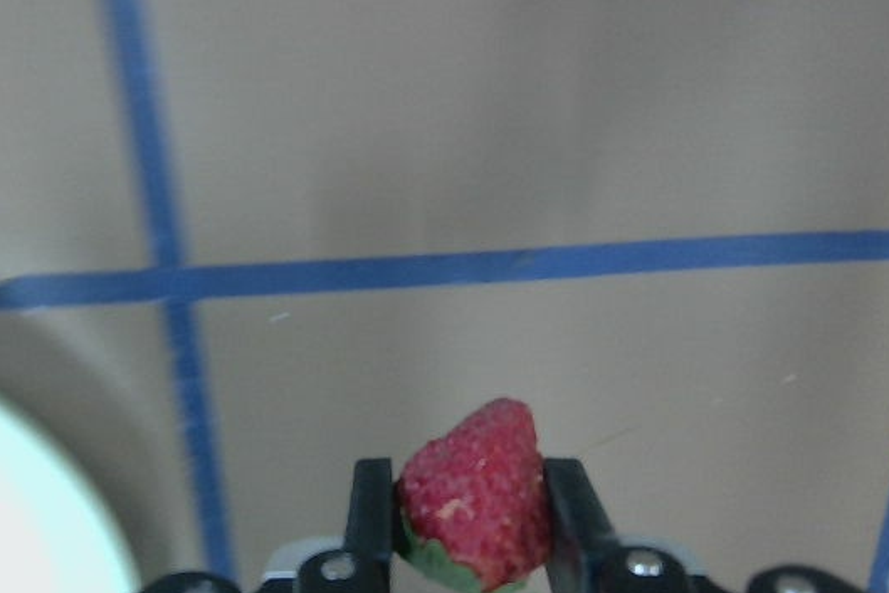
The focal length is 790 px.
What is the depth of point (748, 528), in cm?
27.2
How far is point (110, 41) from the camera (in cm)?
19.2
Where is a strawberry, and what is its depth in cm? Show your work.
Location: (473, 498)
Opposite edges: (400, 510), (547, 497)
Apparent size = √((547 - 400)² + (510 - 497)²) = 148 px
True size ≈ 2.6 cm
Distance = focal length · true size / apparent size = 790 · 2.6 / 148 = 13.9 cm
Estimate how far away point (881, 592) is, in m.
0.291
